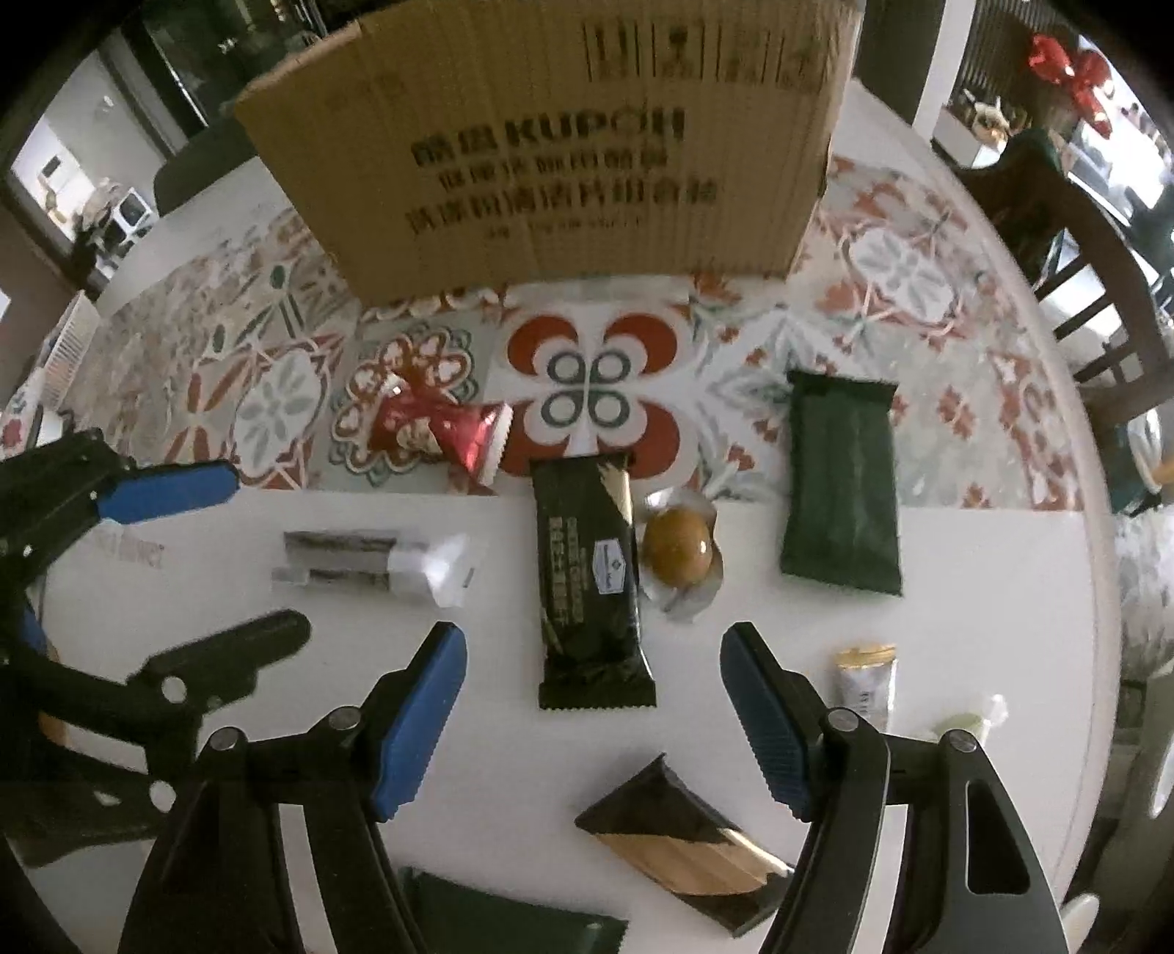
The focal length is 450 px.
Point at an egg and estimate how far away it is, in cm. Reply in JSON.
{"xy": [679, 544], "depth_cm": 14.9}
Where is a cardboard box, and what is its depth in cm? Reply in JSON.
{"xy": [446, 144], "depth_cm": 12.2}
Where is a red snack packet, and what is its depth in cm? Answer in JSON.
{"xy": [425, 422], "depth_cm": 16.7}
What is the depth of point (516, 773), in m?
0.14
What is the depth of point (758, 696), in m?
0.09
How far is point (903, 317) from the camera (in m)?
0.18
